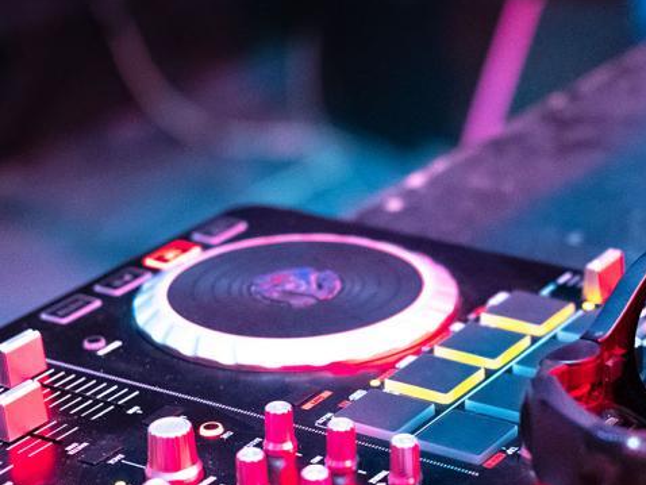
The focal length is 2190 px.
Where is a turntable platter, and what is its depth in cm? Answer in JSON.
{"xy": [296, 301], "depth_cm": 82.9}
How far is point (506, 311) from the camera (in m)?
0.825
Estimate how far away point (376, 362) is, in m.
0.794
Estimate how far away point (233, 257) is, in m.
0.865
